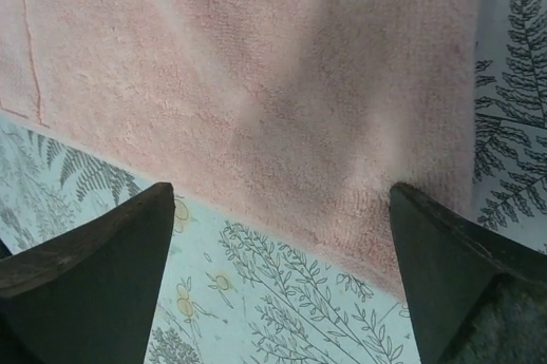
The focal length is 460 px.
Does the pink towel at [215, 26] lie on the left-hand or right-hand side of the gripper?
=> left
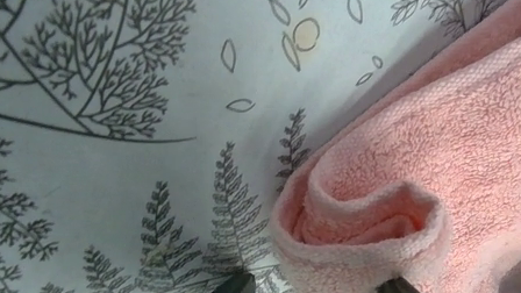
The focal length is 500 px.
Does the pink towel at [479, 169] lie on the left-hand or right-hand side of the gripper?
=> right
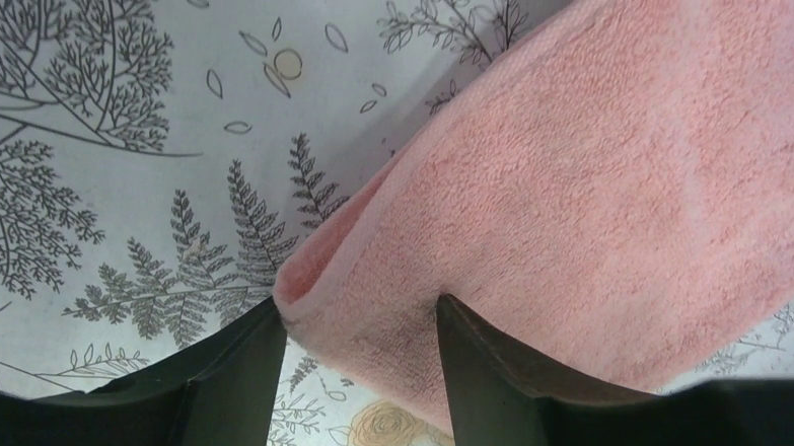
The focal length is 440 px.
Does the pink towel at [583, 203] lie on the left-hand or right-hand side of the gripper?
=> right
